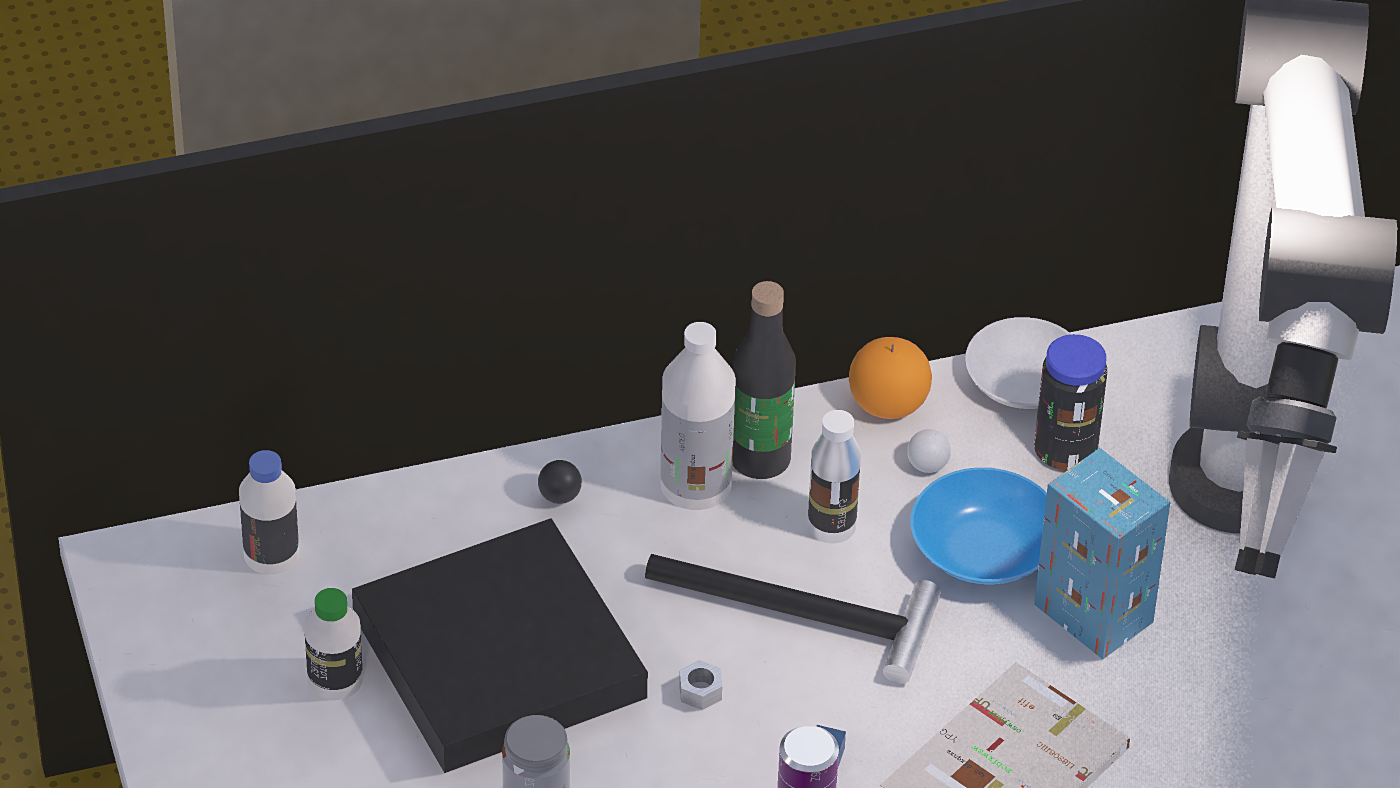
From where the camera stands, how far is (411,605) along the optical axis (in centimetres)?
442.8

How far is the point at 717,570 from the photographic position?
448.9cm

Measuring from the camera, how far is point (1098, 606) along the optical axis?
441.1 cm

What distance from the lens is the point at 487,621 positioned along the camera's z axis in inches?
173.90

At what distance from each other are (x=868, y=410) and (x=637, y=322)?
508 millimetres

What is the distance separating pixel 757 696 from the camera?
4.41 m

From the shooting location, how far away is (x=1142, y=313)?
530.8 centimetres

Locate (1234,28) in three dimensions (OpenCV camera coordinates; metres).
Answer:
(0.570, -0.389, 5.014)

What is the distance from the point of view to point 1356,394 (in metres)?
4.70

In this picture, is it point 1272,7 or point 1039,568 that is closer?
point 1272,7

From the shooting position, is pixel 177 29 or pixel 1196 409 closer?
pixel 1196 409

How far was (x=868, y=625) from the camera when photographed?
445.1 cm

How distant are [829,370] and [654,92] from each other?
1.704ft

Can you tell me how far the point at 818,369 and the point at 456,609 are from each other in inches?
35.36

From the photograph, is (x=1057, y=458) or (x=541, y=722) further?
(x=1057, y=458)

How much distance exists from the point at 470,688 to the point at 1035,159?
3.457 feet

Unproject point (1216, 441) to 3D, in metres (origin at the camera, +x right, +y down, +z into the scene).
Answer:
(0.497, 0.046, 4.525)
